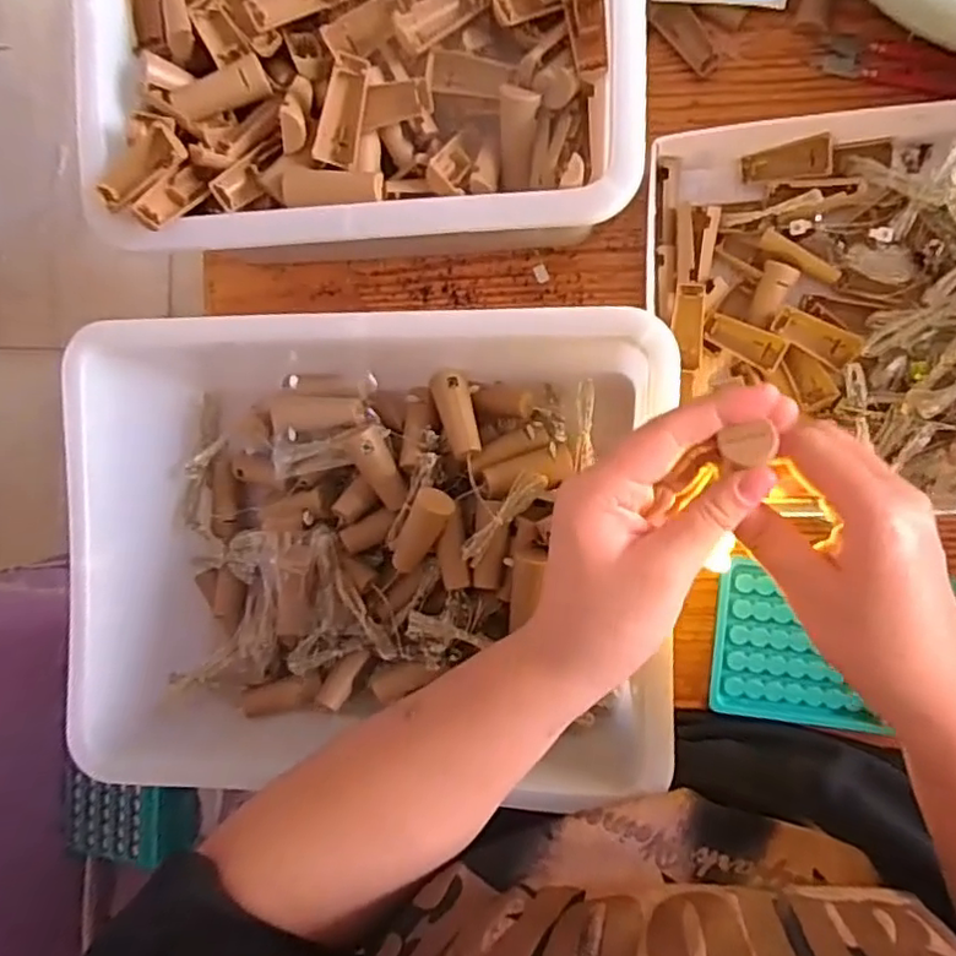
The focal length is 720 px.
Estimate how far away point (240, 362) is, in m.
0.378
